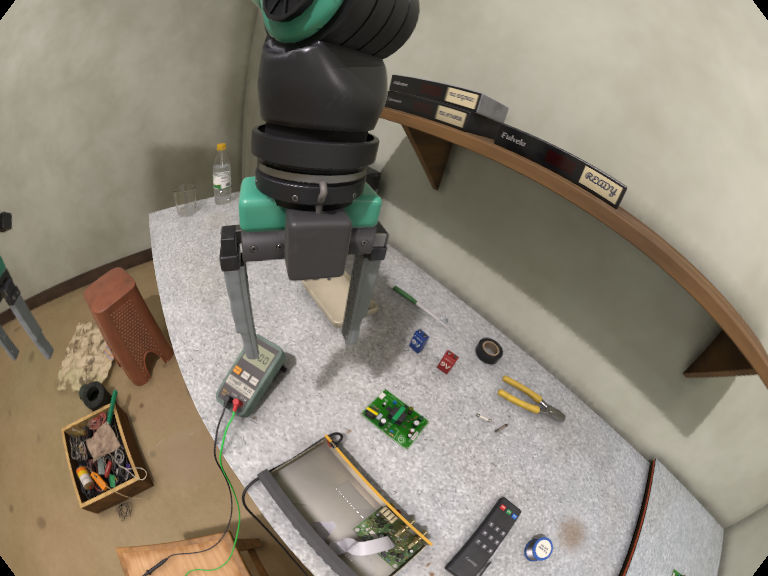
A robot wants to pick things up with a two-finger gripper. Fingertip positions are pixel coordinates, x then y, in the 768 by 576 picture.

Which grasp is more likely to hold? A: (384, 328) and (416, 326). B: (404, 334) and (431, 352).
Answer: B

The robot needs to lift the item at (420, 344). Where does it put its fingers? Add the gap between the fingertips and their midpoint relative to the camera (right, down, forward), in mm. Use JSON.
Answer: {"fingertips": [[405, 339], [429, 348]], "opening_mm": 50, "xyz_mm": [67, 111, 548]}

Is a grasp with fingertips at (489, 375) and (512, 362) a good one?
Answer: No

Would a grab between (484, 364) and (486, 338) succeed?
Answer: Yes

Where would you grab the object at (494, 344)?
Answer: [[473, 342], [502, 363]]

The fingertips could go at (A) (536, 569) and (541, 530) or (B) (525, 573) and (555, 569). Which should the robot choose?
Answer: A

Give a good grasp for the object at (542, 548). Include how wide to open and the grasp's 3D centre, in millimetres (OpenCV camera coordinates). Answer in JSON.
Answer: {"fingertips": [[534, 566], [535, 533]], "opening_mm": 62, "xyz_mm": [239, 413, 260]}

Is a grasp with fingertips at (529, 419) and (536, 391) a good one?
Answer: Yes

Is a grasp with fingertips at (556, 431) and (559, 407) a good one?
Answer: No

